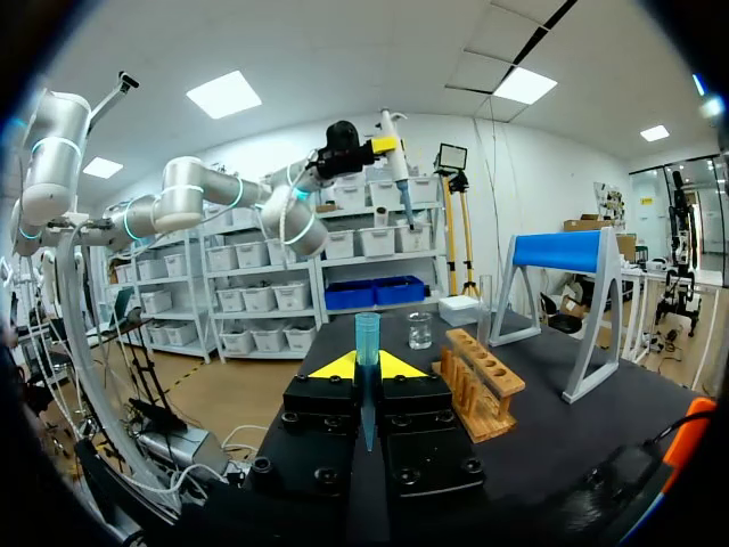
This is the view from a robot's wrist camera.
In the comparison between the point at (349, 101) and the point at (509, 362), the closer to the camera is the point at (509, 362).
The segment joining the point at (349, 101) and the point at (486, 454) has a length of 9.3 ft.
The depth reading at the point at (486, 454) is 0.7 ft.
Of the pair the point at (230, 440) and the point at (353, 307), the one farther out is the point at (353, 307).
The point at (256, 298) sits 6.6 ft from the camera.
